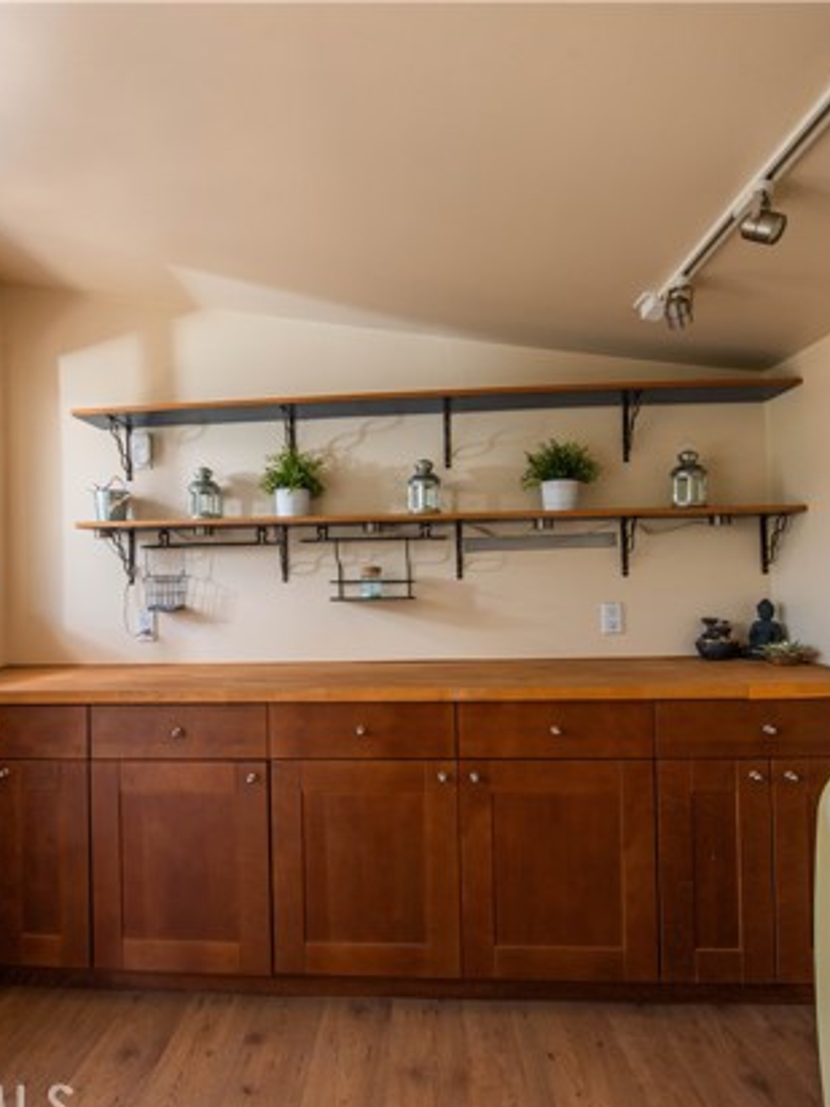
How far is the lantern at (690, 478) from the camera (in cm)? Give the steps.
Edge pixels: (687, 449), (689, 508)
True size ≈ 20.3 cm
Size in the image = √((689 − 687)² + (508 − 449)²) = 59 px
Focal length ≈ 720 px
Distance from the camera = focal length × true size / size in the image = 720 × 20.3 / 59 = 247.7 cm
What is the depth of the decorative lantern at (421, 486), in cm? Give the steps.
Edge pixels: (424, 458), (423, 514)
True size ≈ 19.6 cm
Size in the image = √((424 − 423)² + (514 − 458)²) = 56 px
Distance from the camera = focal length × true size / size in the image = 720 × 19.6 / 56 = 252.0 cm
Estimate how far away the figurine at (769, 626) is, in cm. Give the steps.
Edge pixels: (762, 598), (762, 653)
True size ≈ 18.7 cm
Size in the image = 653 − 598 = 55 px
Distance from the camera = focal length × true size / size in the image = 720 × 18.7 / 55 = 244.8 cm
